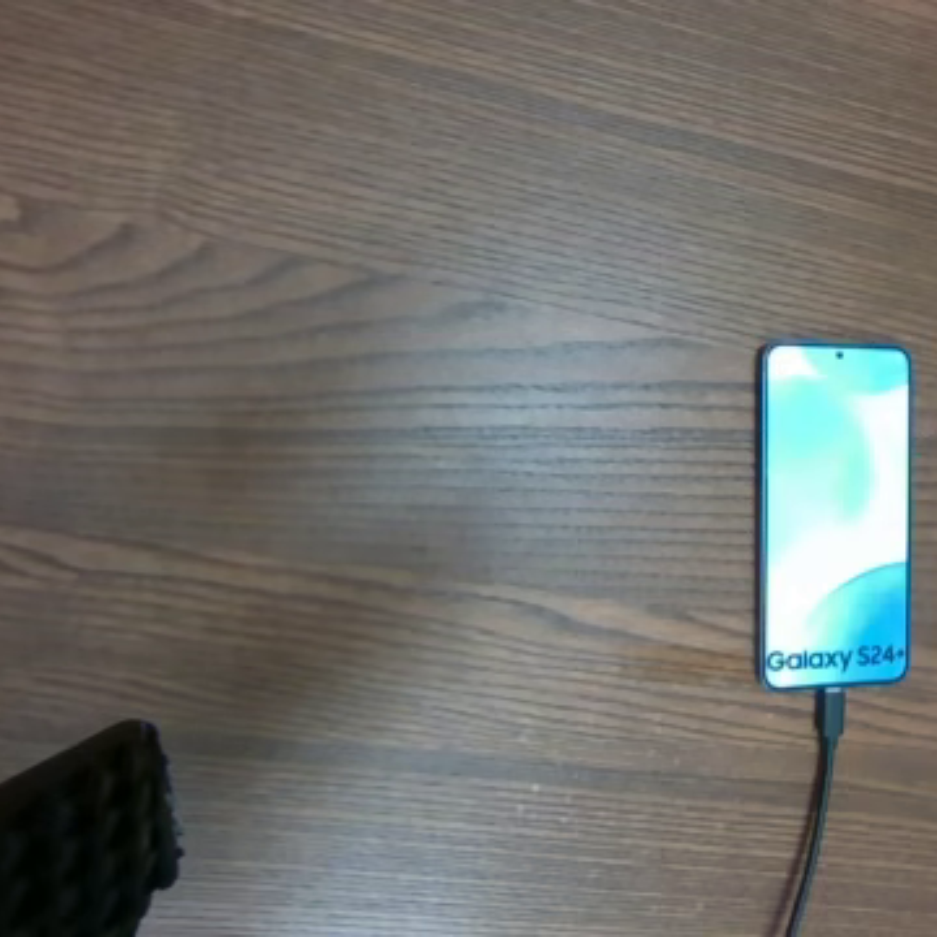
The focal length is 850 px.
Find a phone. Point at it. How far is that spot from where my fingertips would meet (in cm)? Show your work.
Where the fingertips would meet: pixel (571, 770), depth: about 9.5 cm
Phone: pixel (834, 389), depth: about 38.7 cm
Forward = object depth - fingertip depth = 38.7 - 9.5 = 29.2 cm
Right of the fingertips: about 11.7 cm
Down from the fingertips: about -7.1 cm
Straight-line distance = sqrt(forward^2 + right^2 + down^2) = sqrt(29.2^2 + 11.7^2 + (-7.1)^2) = 32.2 cm
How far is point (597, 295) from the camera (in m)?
0.369
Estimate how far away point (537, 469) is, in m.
0.364
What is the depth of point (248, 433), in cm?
33.6
